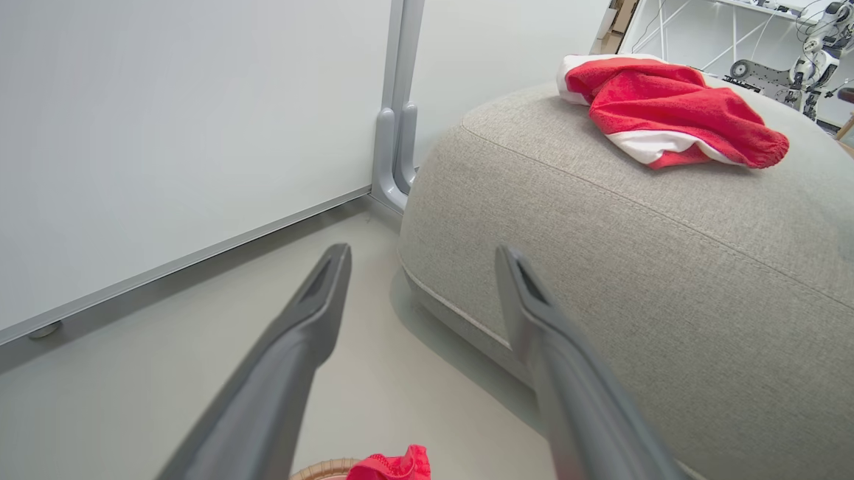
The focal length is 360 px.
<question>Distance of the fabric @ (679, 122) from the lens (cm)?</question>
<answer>~33.0 cm.</answer>
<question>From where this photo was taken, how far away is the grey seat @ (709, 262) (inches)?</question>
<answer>~11.5 in.</answer>
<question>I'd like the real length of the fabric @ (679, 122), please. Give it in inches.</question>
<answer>~8.8 in.</answer>
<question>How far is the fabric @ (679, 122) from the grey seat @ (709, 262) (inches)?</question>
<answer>~5.3 in.</answer>
